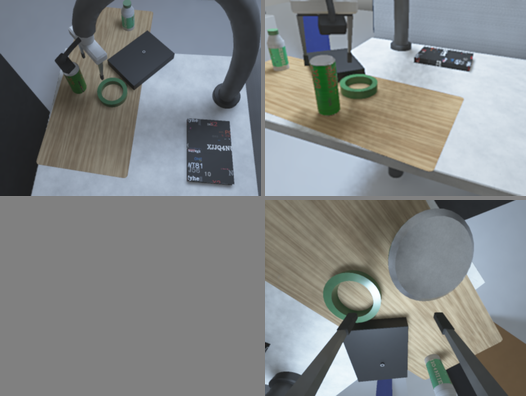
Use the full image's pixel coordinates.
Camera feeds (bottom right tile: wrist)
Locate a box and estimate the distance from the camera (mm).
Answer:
(378, 349), 234 mm

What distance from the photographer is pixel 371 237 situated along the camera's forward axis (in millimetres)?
164

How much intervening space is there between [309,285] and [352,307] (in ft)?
0.292

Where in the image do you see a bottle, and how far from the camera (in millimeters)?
(439, 376), 253 millimeters

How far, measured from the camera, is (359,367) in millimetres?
260

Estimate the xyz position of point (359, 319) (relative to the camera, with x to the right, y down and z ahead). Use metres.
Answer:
(-0.075, 0.044, 0.204)

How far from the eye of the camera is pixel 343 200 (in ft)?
0.467

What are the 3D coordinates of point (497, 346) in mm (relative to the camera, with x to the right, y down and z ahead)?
(966, 460, 933)

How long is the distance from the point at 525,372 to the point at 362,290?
4.281 feet

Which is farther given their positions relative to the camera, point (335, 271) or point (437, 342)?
point (437, 342)

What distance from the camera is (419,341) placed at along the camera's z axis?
0.279 m

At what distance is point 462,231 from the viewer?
0.051 meters

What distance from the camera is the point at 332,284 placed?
17.0 centimetres

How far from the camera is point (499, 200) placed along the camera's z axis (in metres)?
0.361

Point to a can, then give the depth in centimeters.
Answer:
(431, 254), 5.5 centimeters

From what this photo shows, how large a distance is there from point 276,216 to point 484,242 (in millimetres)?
1247

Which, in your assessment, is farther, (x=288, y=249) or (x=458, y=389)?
(x=458, y=389)

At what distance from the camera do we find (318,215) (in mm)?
148

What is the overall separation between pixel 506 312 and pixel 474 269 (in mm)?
1610

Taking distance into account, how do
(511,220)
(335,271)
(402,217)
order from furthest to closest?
(511,220), (335,271), (402,217)
